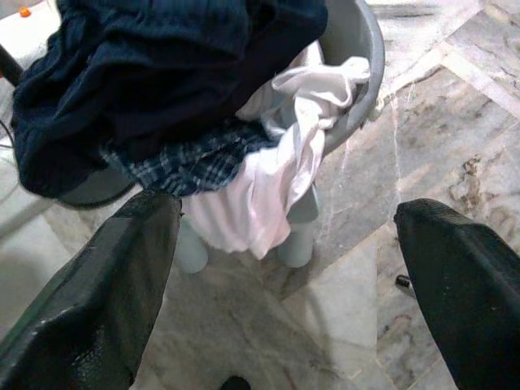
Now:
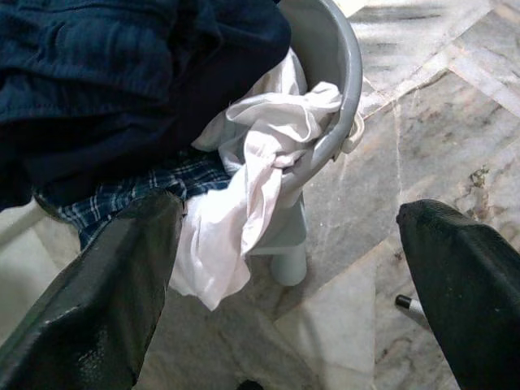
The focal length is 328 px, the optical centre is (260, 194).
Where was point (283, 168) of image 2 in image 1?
[324, 129]
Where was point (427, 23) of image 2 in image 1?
[421, 21]
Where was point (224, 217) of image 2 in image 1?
[277, 170]
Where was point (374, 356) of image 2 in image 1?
[376, 332]
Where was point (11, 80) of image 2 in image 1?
[112, 39]
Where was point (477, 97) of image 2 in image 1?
[469, 91]
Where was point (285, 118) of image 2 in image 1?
[325, 86]
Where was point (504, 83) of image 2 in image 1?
[493, 78]
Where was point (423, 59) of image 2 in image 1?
[418, 55]
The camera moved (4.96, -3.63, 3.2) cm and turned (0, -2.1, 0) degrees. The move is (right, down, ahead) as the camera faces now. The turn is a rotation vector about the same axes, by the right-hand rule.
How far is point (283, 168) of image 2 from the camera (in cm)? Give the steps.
Match in image 1: (324, 129)
Lens distortion: small
Corrected for the turn = (324, 129) rotated by (0, 2.1, 0) degrees = (337, 128)
Shift in x = 337 − 283 = 54 px
Pixels from centre = 337 − 260 = 77 px
Depth = (focal length × move right − pixels from centre × move ahead) ÷ shift = (328 × 4.96 − 77 × 3.2) ÷ 54 = (1626.88 − 246.4) ÷ 54 = 1380.48 ÷ 54 = 25.6 cm
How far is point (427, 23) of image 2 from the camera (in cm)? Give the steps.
Match in image 1: (421, 21)
Lens distortion: small
Corrected for the turn = (421, 21) rotated by (0, 2.1, 0) degrees = (436, 18)
Shift in x = 436 − 427 = 9 px, too small to triangulate
Depth ≈ 110.0 cm
